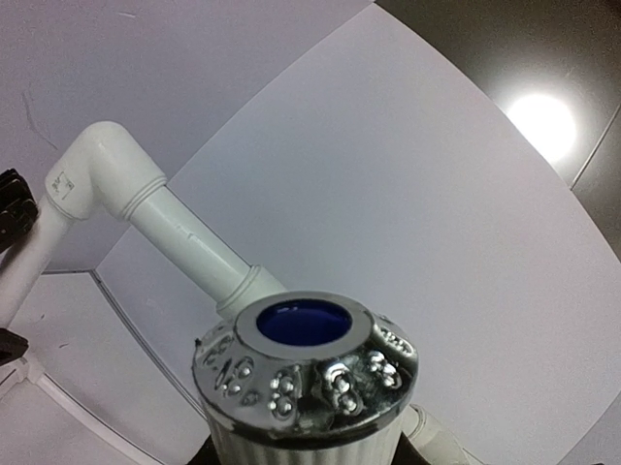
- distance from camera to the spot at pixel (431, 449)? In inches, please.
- 7.0 inches
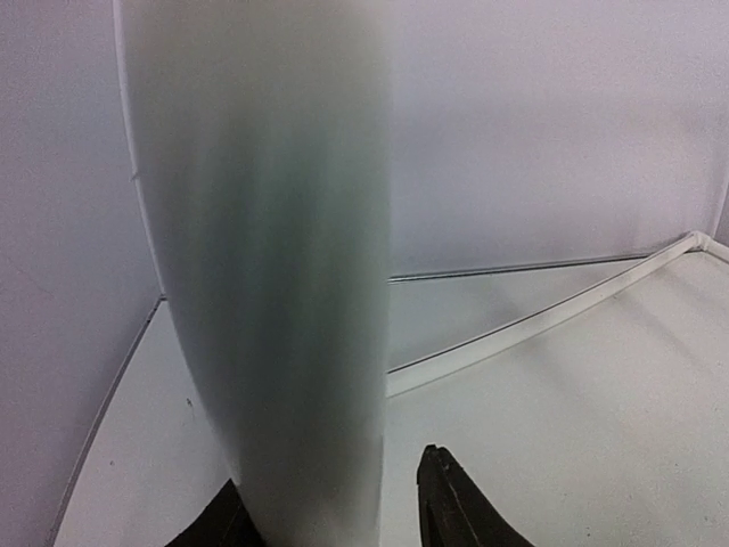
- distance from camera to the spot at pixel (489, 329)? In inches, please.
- 16.4 inches
